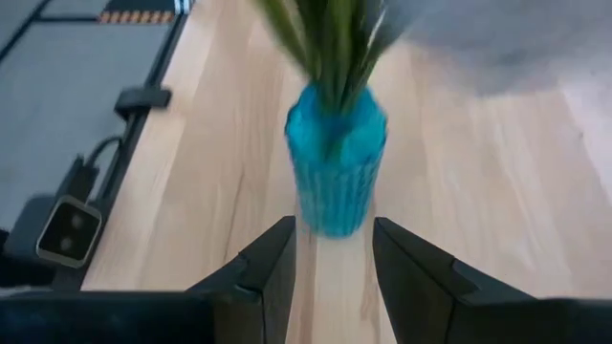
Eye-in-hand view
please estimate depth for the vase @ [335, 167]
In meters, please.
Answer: 0.155 meters
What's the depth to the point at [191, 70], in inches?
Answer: 13.7 inches
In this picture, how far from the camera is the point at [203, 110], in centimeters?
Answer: 31.9 centimeters
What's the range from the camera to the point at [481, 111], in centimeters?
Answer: 29.6 centimeters
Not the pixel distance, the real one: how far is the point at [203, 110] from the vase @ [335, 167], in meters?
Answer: 0.213 meters
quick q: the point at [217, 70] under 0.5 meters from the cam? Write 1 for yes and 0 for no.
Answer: 1
